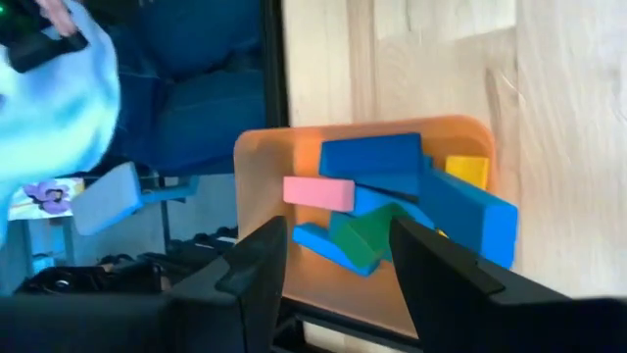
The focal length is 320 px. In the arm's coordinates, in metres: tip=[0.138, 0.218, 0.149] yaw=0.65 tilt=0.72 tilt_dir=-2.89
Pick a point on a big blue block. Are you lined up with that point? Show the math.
Big blue block: at (377, 161)
Spot straight below the gripper: (434, 195)
Error right in the image: about -0.047 m
Error up in the image: about 0.017 m
Image right, in the arm's axes = (cos(yaw), sin(yaw)) = (cos(0.65), sin(0.65)) = (0.796, 0.605)
Image up, in the arm's axes = (-sin(yaw), cos(yaw)) = (-0.605, 0.796)
Move = error right * image right + error up * image up = -0.047 * (0.796, 0.605) + 0.017 * (-0.605, 0.796) = (-0.048, -0.015) m
Target = tip + move = (0.138, 0.218) + (-0.048, -0.015) = (0.090, 0.203) m
Distance to move = sqrt((-0.048)^2 + (-0.015)^2) = 0.050 m
Lined up (within 0.02 m)? 0.050 >= 0.02, so no
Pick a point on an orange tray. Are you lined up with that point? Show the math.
Orange tray: at (277, 152)
Spot straight below the gripper: (434, 195)
Error right in the image: about -0.142 m
Error up in the image: about 0.021 m
Image right, in the arm's axes = (cos(yaw), sin(yaw)) = (cos(0.65), sin(0.65)) = (0.796, 0.605)
Image up, in the arm's axes = (-sin(yaw), cos(yaw)) = (-0.605, 0.796)
Move = error right * image right + error up * image up = -0.142 * (0.796, 0.605) + 0.021 * (-0.605, 0.796) = (-0.126, -0.069) m
Target = tip + move = (0.138, 0.218) + (-0.126, -0.069) = (0.012, 0.149) m
Distance to move = sqrt((-0.126)^2 + (-0.069)^2) = 0.144 m
Lined up (within 0.02 m)? 0.144 >= 0.02, so no
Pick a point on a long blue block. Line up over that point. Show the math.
Long blue block: at (310, 234)
Spot straight below the gripper: (434, 195)
Error right in the image: about -0.108 m
Error up in the image: about -0.048 m
Image right, in the arm's axes = (cos(yaw), sin(yaw)) = (cos(0.65), sin(0.65)) = (0.796, 0.605)
Image up, in the arm's axes = (-sin(yaw), cos(yaw)) = (-0.605, 0.796)
Move = error right * image right + error up * image up = -0.108 * (0.796, 0.605) + (-0.048) * (-0.605, 0.796) = (-0.057, -0.104) m
Target = tip + move = (0.138, 0.218) + (-0.057, -0.104) = (0.081, 0.114) m
Distance to move = sqrt((-0.057)^2 + (-0.104)^2) = 0.119 m
Lined up before the move (within 0.02 m)? 0.119 >= 0.02, so no
